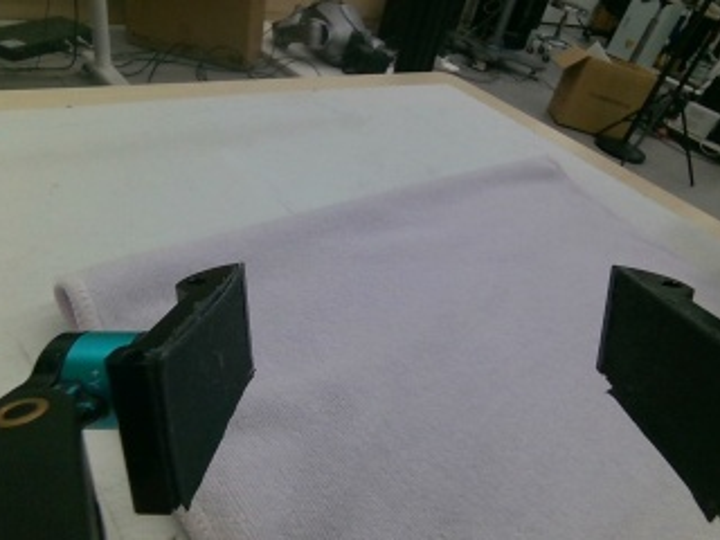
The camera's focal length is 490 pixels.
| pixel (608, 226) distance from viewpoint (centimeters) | 37 |
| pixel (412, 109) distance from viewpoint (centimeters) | 47 |
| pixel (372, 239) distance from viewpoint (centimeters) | 29 |
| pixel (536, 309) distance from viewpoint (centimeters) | 27 |
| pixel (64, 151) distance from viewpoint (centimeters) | 29 |
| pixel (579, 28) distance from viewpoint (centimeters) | 377 |
